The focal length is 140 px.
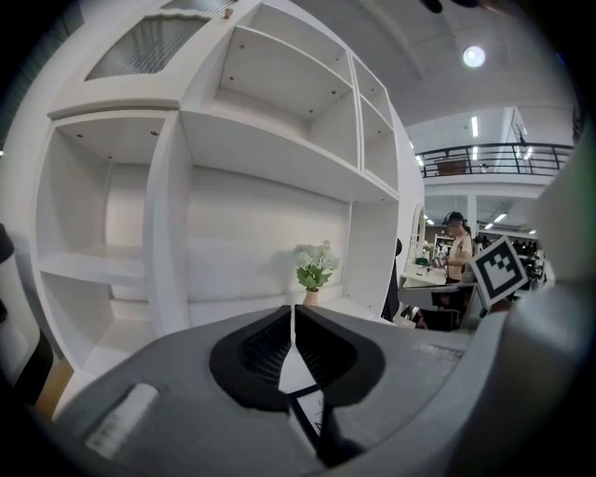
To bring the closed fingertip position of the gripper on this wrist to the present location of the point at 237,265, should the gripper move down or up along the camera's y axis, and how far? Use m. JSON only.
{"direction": "down", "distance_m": 0.045}

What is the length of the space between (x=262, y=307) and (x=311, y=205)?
44.4cm

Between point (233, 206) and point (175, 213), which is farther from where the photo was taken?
point (233, 206)

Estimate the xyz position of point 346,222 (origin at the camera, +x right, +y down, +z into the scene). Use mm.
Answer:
(264, -73, 695)

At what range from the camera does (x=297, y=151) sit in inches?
10.34

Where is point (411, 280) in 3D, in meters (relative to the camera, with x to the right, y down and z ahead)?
(1.173, 0.452, 1.156)

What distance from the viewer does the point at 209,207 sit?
0.383 meters

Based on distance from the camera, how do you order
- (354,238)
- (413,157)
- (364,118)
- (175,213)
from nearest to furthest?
(175,213) → (364,118) → (354,238) → (413,157)

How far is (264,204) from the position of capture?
0.472m

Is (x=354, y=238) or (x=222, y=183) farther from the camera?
(x=354, y=238)

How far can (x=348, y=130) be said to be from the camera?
1.140ft

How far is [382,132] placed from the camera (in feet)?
1.604

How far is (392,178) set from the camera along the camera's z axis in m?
0.493

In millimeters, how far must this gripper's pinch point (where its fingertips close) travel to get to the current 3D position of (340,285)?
647

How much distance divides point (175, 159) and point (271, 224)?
347 millimetres

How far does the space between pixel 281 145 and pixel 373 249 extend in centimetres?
55.2

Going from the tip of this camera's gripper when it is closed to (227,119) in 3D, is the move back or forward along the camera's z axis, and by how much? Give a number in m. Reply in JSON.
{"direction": "forward", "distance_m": 0.058}

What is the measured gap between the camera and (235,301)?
429mm

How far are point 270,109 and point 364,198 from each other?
1.720ft

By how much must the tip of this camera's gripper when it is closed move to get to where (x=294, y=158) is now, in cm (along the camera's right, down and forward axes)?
(-1.0, -23.1, 18.7)

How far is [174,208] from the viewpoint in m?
0.225

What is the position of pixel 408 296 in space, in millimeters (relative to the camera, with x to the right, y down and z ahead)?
(177, 95, 175)

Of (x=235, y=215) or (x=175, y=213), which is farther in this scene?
(x=235, y=215)

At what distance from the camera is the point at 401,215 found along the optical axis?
1.079 m

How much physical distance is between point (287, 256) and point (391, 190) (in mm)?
467

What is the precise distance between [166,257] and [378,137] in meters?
0.863

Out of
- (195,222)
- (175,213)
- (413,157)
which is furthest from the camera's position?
(413,157)
